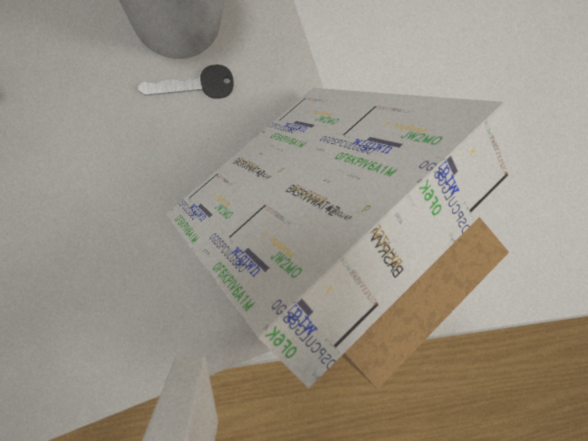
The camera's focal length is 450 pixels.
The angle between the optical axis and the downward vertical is 10 degrees.
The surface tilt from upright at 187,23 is 1 degree.
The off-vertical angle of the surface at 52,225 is 90 degrees.
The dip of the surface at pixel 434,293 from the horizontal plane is 0 degrees.
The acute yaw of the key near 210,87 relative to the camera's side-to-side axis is 9 degrees.
